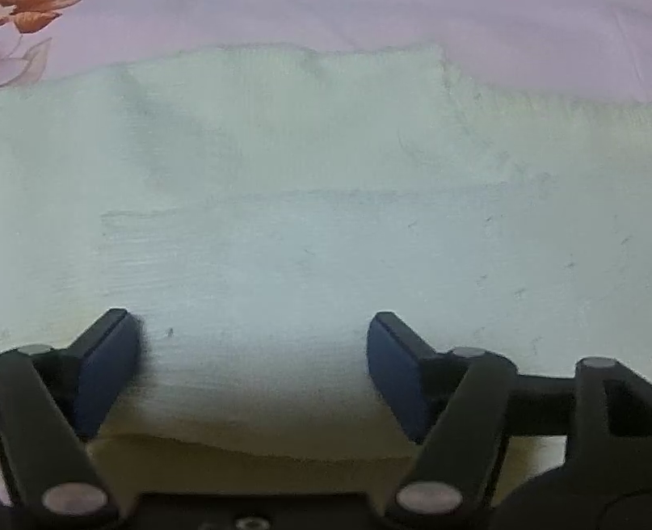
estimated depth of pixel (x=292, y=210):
186 millimetres
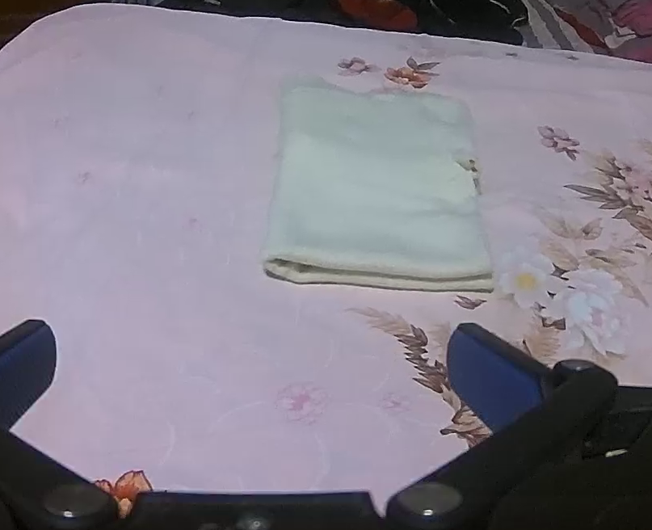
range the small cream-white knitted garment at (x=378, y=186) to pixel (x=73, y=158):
297 millimetres
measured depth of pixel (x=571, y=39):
1519 millimetres
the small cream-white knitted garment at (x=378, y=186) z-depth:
506 millimetres
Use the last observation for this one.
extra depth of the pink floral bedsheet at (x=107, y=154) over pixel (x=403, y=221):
76 millimetres
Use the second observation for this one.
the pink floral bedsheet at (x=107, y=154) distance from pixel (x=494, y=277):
379 millimetres
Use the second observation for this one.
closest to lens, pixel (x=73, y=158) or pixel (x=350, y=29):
Pixel (x=73, y=158)
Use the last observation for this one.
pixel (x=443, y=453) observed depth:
357 millimetres
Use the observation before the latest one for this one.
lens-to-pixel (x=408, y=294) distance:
176 millimetres
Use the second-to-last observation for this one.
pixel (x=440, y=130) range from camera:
220 millimetres
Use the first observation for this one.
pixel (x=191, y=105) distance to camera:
206 millimetres
